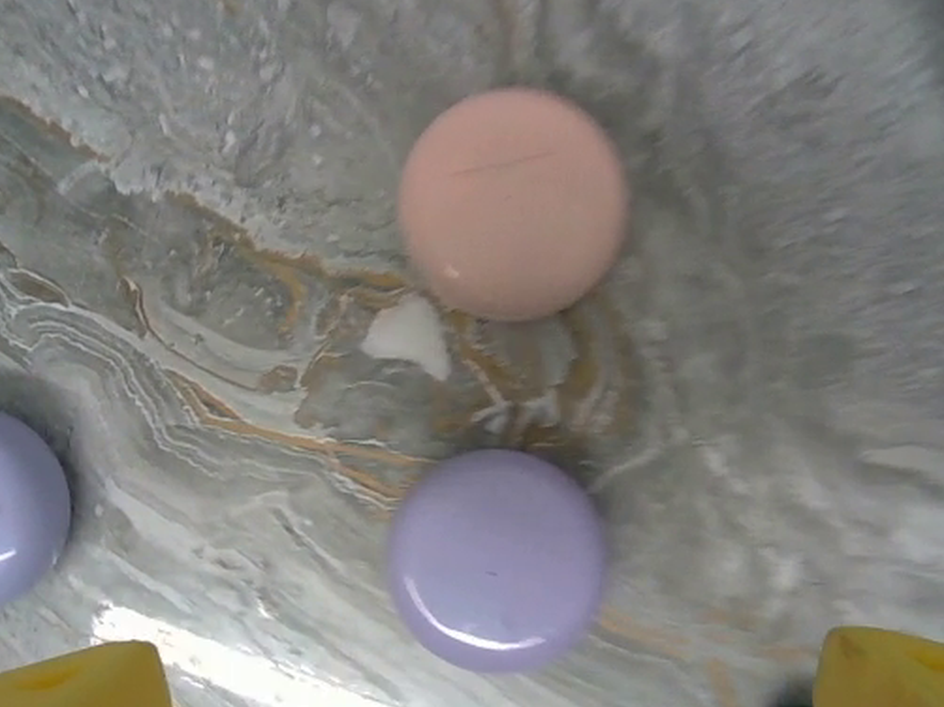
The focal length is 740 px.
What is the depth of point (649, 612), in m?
0.174
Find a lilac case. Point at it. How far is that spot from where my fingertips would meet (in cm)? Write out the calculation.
Where the fingertips would meet: pixel (492, 669), depth ≈ 9.4 cm
Lilac case: pixel (495, 557), depth ≈ 15.6 cm
Ahead = object depth - fingertip depth = 15.6 - 9.4 = 6.2 cm
Right of the fingertips ≈ 0.1 cm
Down from the fingertips ≈ 0.0 cm
Total distance = sqrt(ahead^2 + right^2 + down^2) = sqrt(6.2^2 + 0.1^2 + 0.0^2) = 6.2 cm
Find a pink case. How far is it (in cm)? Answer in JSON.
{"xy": [512, 204], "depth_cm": 15.3}
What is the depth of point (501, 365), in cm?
17.4
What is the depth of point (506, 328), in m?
0.174
